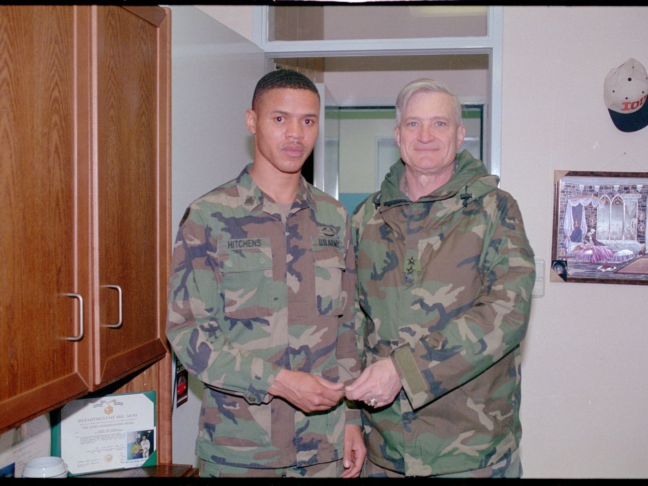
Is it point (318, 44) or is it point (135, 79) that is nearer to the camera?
point (135, 79)

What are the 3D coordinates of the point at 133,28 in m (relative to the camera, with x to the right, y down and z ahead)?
(-0.48, -0.54, 1.40)

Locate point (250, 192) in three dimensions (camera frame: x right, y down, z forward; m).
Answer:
(-0.20, -0.14, 1.49)

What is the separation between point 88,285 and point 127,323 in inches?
8.2

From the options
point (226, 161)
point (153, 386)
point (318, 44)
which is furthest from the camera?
point (318, 44)

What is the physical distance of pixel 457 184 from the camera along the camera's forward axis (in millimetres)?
1509

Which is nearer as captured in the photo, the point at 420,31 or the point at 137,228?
the point at 137,228

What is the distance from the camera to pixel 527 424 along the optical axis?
2388mm

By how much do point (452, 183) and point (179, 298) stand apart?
2.62 ft

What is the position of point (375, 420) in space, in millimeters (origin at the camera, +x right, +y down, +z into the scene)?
(144, 501, 1536)

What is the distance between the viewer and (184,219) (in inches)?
55.7

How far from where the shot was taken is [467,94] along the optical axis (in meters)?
4.08

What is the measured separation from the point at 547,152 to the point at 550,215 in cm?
28

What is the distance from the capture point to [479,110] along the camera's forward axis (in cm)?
413

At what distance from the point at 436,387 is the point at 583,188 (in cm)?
147

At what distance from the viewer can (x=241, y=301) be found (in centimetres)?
142

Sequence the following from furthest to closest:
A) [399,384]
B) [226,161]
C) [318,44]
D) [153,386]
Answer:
[318,44], [226,161], [153,386], [399,384]

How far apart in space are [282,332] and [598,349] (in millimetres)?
1627

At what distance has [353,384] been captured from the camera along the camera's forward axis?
1.35 m

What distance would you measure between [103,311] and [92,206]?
243mm

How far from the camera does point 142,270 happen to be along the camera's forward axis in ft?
4.78

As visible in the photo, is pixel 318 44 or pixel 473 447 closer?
pixel 473 447

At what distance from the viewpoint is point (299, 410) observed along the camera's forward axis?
1.45 meters
